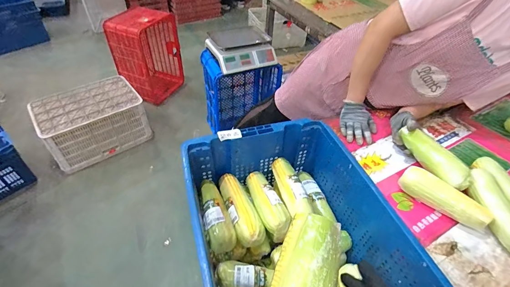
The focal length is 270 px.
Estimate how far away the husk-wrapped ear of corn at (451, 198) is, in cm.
62.7
